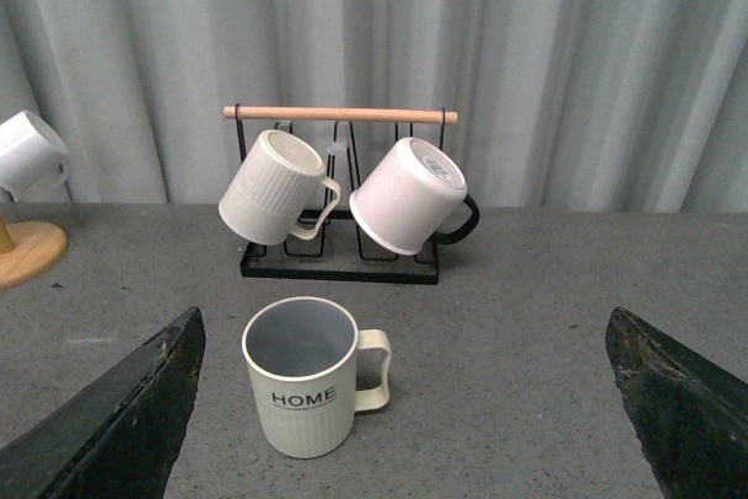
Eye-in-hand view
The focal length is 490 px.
Operator: Work out how far the gripper fingertips are from the cup.
Robot: Roughly 9.5 inches.
